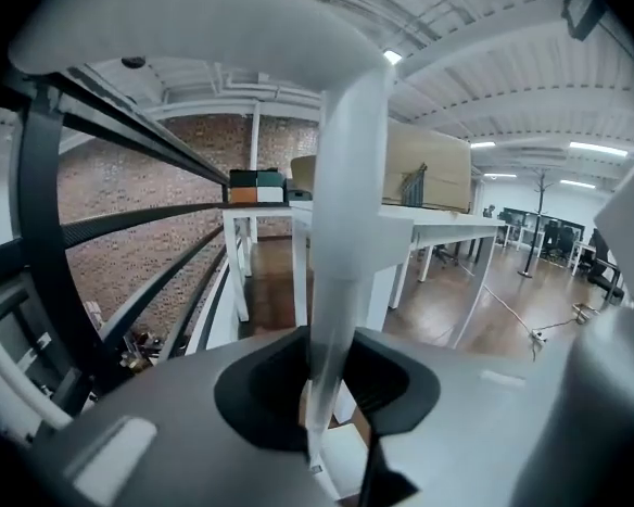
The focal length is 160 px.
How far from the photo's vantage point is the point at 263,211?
837 mm

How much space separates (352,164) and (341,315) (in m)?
0.06

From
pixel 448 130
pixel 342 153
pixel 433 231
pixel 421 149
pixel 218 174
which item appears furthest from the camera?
pixel 448 130

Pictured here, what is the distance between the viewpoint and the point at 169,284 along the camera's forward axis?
2417 mm

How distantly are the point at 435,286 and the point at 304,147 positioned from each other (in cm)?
303.0

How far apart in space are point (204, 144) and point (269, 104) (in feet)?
4.33

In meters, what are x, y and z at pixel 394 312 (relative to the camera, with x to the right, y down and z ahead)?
(0.594, 0.453, 1.147)

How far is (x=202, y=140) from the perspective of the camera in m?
2.07

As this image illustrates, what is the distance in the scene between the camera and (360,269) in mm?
62

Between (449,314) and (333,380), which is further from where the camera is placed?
(449,314)

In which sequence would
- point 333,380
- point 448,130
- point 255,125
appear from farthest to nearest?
point 448,130 → point 255,125 → point 333,380

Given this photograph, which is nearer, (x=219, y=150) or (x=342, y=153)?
(x=342, y=153)

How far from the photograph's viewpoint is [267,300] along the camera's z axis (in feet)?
4.25

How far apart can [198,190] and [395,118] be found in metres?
4.32

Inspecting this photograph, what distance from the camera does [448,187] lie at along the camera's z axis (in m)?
0.22

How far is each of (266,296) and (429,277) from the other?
1.78 m

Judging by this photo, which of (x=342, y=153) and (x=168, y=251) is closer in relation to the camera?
(x=342, y=153)

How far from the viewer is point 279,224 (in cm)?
294.9

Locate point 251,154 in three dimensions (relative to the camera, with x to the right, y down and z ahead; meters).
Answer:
(-1.097, -1.640, 2.379)

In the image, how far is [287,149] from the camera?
2631mm

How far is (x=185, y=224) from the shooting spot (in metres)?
2.35

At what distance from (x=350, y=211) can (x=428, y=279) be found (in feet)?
6.72

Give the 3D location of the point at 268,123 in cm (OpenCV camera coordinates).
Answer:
(-86.2, -229.3, 237.5)
